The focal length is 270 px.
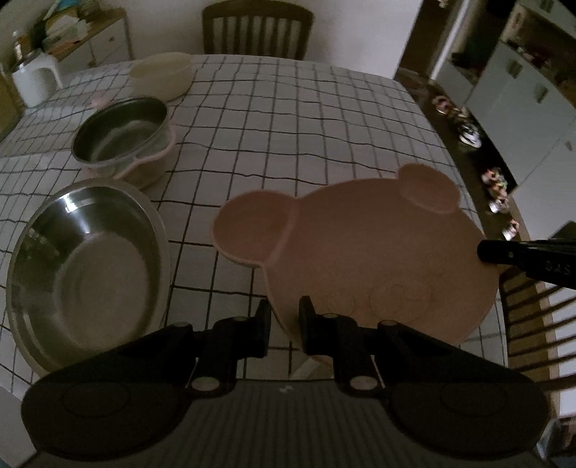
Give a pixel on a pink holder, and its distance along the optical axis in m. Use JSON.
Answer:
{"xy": [149, 170], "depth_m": 0.247}

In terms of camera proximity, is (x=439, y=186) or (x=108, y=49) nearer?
(x=439, y=186)

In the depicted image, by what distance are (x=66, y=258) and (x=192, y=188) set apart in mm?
169

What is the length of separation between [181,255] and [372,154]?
29.2cm

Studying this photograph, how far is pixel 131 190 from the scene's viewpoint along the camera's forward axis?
0.678 ft

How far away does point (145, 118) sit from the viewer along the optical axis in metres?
0.285

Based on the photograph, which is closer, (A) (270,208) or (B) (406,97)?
(A) (270,208)

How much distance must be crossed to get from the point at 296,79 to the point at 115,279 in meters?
0.454

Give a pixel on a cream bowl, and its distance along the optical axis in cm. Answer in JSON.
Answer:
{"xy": [162, 77], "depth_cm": 32.8}

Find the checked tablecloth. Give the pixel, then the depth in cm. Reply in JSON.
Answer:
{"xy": [288, 119], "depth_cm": 38.0}

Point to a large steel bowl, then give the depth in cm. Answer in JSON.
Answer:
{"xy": [83, 274], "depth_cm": 21.9}

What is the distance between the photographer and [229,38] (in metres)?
0.910

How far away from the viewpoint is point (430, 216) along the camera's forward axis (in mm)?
209

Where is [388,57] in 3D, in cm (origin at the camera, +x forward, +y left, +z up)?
(100.2, -49.0, 87.4)

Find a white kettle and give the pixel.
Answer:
[34, 81]

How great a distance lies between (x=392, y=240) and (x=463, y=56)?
3.011 meters

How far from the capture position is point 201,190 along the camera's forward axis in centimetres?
29.4

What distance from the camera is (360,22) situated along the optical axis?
85.6cm

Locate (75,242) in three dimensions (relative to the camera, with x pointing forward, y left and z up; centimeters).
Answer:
(22.3, 22.6, -0.2)

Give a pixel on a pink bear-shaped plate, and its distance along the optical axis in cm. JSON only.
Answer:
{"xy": [367, 259], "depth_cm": 20.5}

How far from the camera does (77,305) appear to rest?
0.671 ft

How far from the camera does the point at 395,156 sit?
37.2 cm

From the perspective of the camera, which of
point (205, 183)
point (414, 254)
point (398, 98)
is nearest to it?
point (414, 254)
